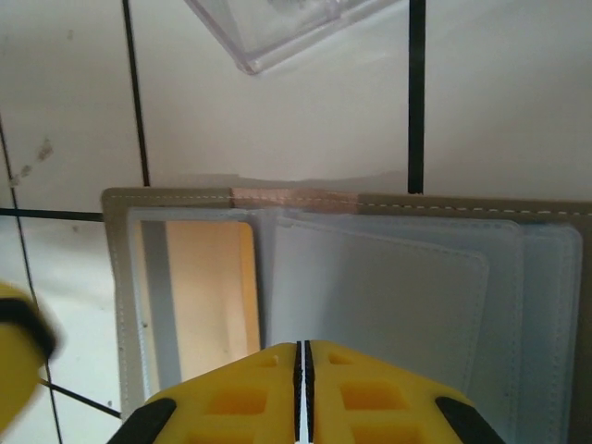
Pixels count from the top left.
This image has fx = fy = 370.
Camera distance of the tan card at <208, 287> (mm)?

127

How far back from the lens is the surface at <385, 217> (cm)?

9.9

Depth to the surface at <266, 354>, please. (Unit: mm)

82

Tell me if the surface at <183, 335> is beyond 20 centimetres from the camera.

no

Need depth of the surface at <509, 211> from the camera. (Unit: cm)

8.5

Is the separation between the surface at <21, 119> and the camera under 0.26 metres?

yes

